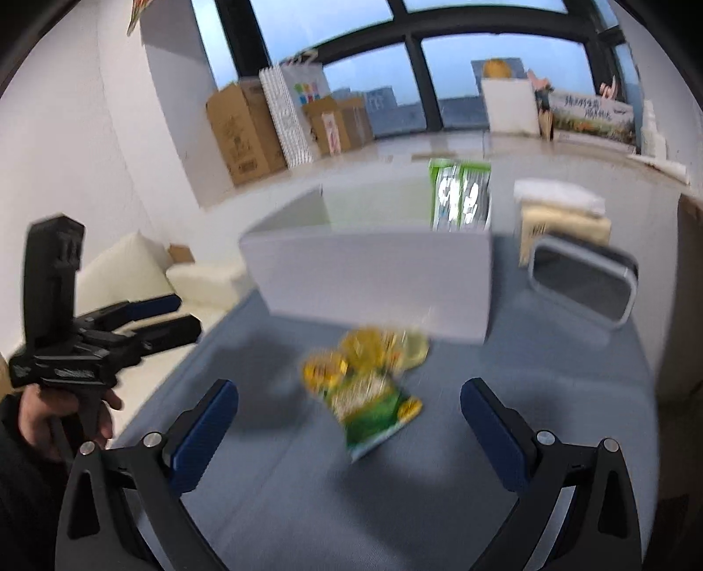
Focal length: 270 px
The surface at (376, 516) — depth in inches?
~5.6in.
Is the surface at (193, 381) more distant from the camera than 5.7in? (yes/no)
Yes.
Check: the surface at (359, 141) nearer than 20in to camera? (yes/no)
No.
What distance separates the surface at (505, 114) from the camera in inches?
~21.0in.
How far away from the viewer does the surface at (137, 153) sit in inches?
~31.0in.
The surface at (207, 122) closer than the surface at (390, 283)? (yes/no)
No.
